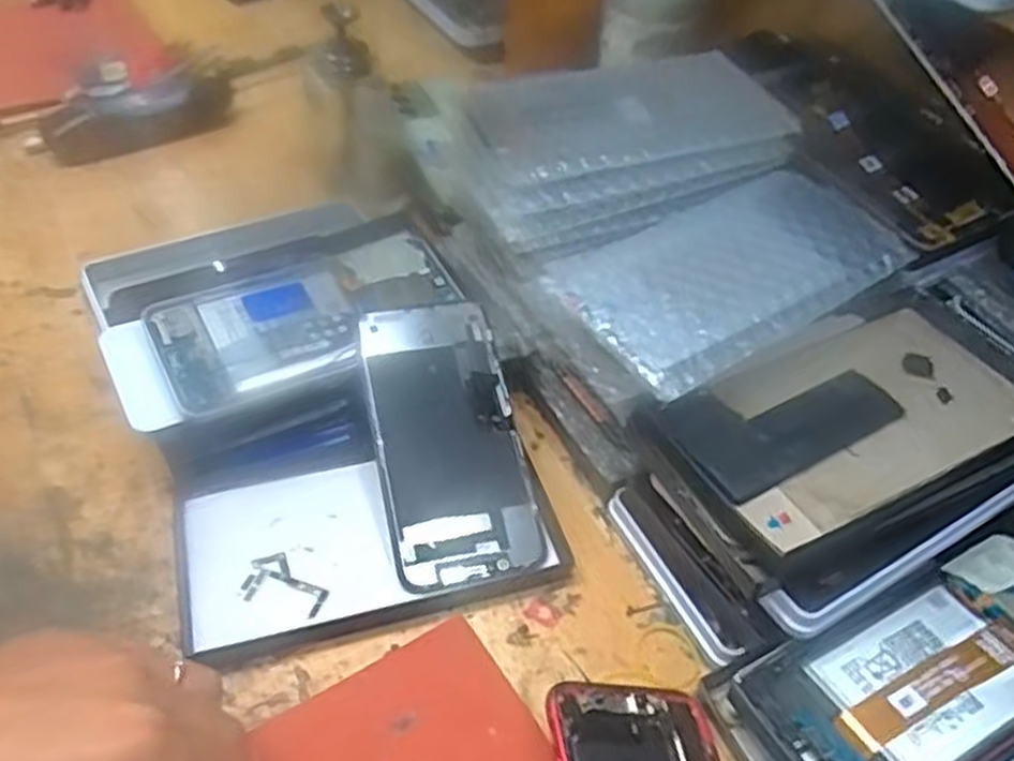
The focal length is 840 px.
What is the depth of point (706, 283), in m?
0.40
